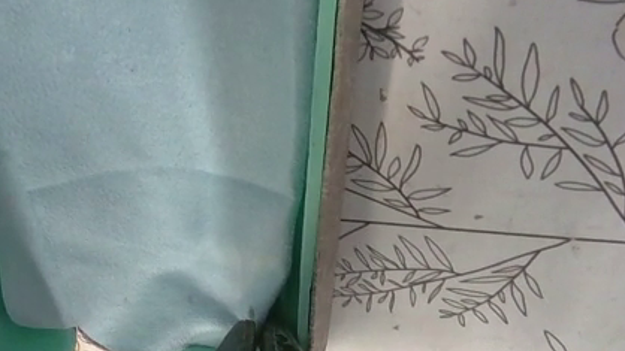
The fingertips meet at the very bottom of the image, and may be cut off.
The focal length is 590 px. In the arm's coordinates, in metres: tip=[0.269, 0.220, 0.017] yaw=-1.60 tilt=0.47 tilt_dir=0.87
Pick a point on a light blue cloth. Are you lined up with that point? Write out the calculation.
Light blue cloth: pixel (139, 27)
Going straight down, the gripper lands at: (268, 317)
Error right in the image ~ -0.021 m
Error up in the image ~ 0.074 m
Image right, in the arm's axes = (cos(yaw), sin(yaw)) = (cos(-1.60), sin(-1.60)) = (-0.029, -1.000)
Image up, in the arm's axes = (-sin(yaw), cos(yaw)) = (1.000, -0.029)
Move = error right * image right + error up * image up = -0.021 * (-0.029, -1.000) + 0.074 * (1.000, -0.029) = (0.075, 0.019) m
Goal = tip + move = (0.269, 0.220) + (0.075, 0.019) = (0.344, 0.239) m
Distance to move = sqrt(0.075**2 + 0.019**2) = 0.077 m
Lined up (within 0.02 m)? 0.077 >= 0.02, so no
